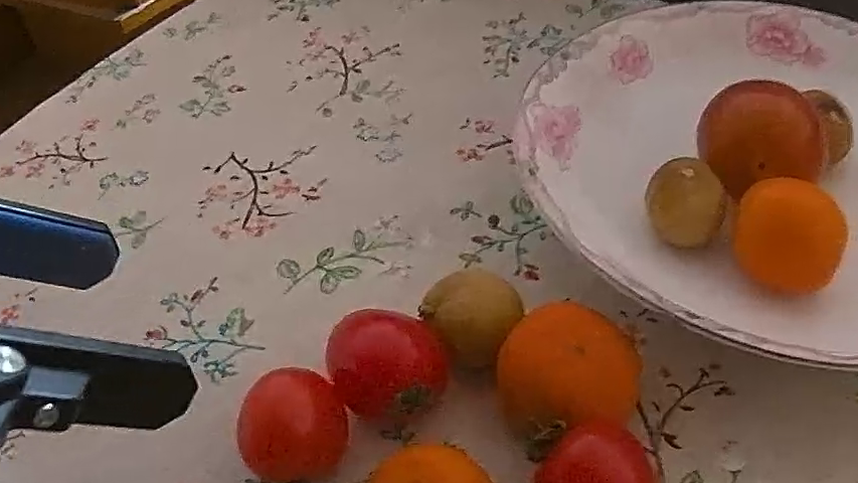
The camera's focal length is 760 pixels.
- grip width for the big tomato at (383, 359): 32 millimeters
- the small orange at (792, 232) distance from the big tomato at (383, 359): 114 millimeters
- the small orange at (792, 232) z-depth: 182 millimeters
